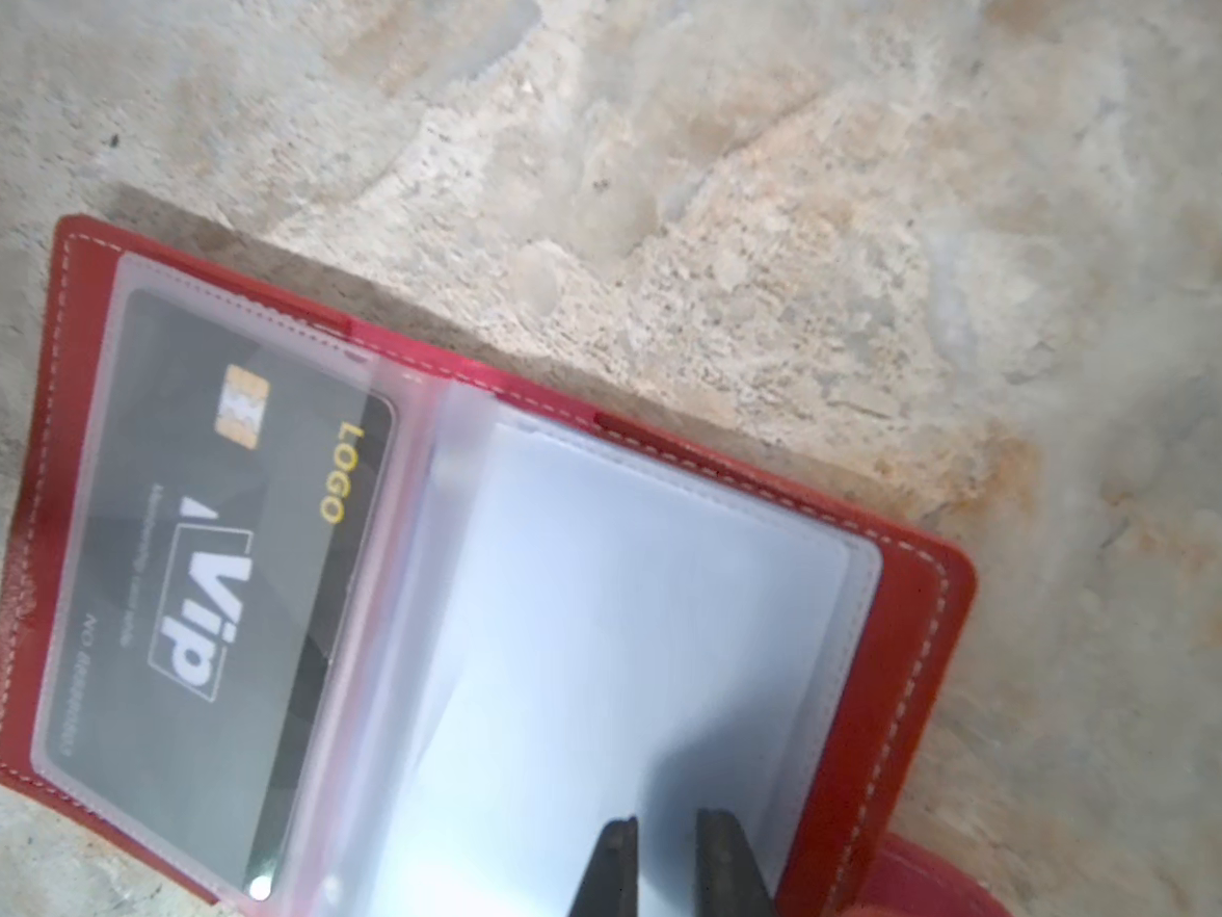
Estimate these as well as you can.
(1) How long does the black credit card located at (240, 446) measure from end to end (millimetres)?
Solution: 93 millimetres
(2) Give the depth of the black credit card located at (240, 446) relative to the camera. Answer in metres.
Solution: 0.119 metres
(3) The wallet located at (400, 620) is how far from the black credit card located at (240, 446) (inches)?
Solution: 1.6 inches
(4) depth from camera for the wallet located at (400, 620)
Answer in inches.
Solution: 4.5 inches
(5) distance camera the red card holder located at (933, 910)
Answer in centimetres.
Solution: 9.9 centimetres
